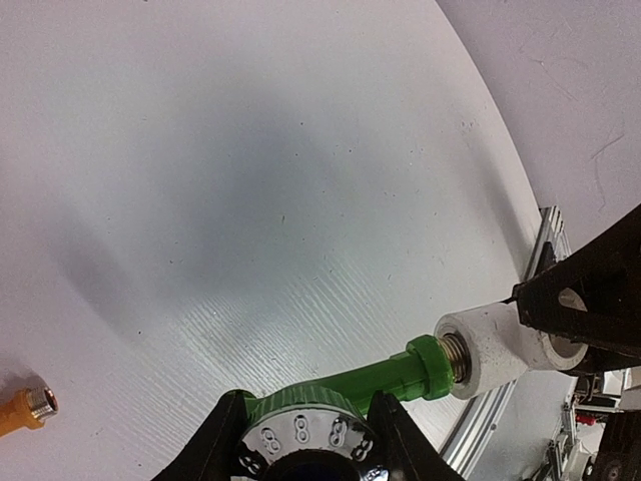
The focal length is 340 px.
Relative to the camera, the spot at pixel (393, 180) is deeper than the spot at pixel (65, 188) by 17 centimetres.
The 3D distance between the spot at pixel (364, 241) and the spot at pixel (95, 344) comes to 25 centimetres.
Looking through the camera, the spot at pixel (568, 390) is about 71 centimetres away.
